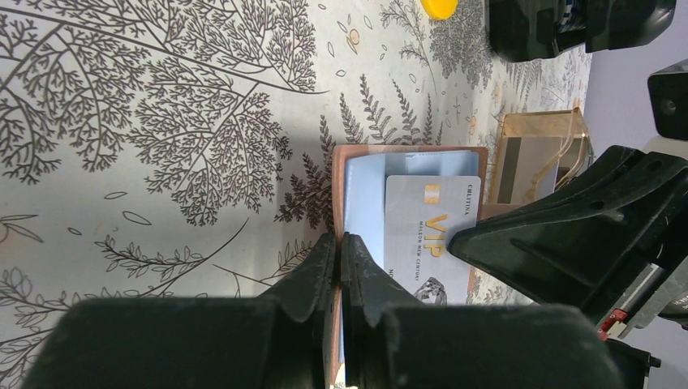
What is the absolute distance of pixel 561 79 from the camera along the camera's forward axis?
0.532 metres

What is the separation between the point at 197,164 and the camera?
12.4 cm

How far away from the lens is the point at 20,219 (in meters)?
0.090

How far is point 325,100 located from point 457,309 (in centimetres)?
14.7

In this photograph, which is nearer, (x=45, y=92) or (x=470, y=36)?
(x=45, y=92)

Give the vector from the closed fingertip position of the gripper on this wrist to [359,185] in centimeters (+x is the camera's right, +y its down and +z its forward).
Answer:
(0.9, -2.4, 1.1)

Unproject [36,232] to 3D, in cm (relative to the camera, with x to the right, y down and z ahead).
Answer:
(-8.3, 0.9, 9.3)

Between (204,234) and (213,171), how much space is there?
2.4 cm

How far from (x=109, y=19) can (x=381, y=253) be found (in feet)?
0.505

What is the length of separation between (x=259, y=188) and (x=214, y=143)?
2.6cm

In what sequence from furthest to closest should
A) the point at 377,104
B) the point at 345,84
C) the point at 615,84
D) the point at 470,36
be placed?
the point at 615,84, the point at 470,36, the point at 377,104, the point at 345,84

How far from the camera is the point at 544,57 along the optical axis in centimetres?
28.3

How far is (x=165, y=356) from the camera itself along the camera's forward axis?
0.030 metres

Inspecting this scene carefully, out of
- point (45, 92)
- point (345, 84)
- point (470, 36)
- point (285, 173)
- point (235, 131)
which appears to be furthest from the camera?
point (470, 36)

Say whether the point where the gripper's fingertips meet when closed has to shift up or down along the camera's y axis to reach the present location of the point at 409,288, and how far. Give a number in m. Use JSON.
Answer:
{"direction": "down", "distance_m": 0.036}

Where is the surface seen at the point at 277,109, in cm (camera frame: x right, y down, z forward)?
(-2.9, -3.7, 14.6)

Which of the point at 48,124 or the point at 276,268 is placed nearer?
the point at 48,124

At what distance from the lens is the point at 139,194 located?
0.362 ft

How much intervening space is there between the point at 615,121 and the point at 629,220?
26.51 inches

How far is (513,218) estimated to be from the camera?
20.0 centimetres

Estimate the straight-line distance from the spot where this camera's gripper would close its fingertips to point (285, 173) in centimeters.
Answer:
3.8

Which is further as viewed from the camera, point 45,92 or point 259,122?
point 259,122

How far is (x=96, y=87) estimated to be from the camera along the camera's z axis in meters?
0.099

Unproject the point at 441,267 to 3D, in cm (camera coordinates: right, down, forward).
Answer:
(5.9, 4.3, 21.3)

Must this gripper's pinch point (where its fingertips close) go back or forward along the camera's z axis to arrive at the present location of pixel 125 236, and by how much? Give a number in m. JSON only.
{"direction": "back", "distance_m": 0.040}

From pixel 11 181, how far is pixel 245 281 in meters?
0.082

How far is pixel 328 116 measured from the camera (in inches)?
6.65
